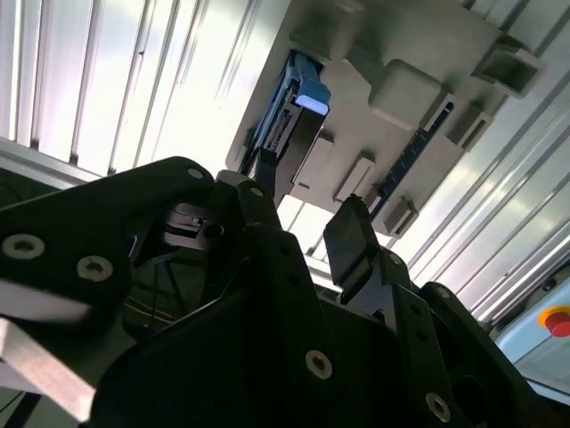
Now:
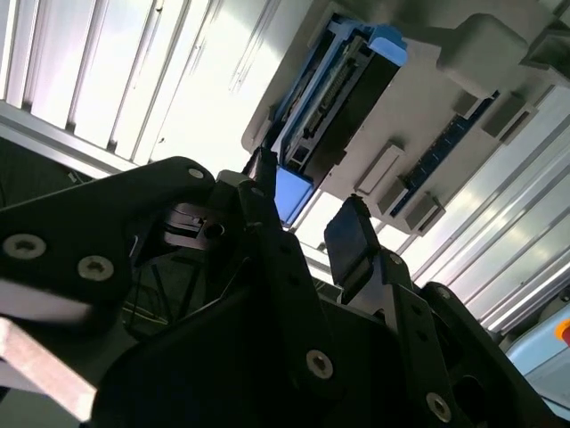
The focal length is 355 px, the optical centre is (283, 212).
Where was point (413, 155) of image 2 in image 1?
[385, 165]
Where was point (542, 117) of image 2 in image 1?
[505, 121]
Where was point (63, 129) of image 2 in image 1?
[68, 162]
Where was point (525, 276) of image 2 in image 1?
[509, 268]
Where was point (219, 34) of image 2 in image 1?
[196, 70]
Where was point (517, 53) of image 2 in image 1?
[430, 94]
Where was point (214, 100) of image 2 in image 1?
[197, 127]
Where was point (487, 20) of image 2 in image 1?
[400, 68]
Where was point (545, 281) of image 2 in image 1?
[528, 272]
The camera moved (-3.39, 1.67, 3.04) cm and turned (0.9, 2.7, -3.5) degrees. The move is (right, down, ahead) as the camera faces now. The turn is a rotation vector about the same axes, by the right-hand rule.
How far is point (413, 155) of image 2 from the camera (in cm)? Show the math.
Match in image 1: (385, 165)
Lens distortion: small
With the camera's turn undone = (385, 165) rotated by (-0.9, -2.7, 3.5) degrees = (369, 177)
Disparity in x = 369 - 413 = -44 px
Pixels from centre = 369 - 283 = 86 px
Depth = (focal length · move right - pixels from centre · move ahead) / disparity = (355 · (-3.39) - 86 · 3.04) / (-44) = (-1203.45 - 261.44) / (-44) = -1464.89 / (-44) = 33.3 cm
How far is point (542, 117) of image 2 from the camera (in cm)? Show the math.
Match in image 1: (505, 121)
Lens distortion: small
With the camera's turn undone = (505, 121) rotated by (-0.9, -2.7, 3.5) degrees = (486, 142)
Disparity in x = 486 - 542 = -56 px
Pixels from centre = 486 - 283 = 203 px
Depth = (focal length · move right - pixels from centre · move ahead) / disparity = (355 · (-3.39) - 203 · 3.04) / (-56) = (-1203.45 - 617.12) / (-56) = -1820.57 / (-56) = 32.5 cm
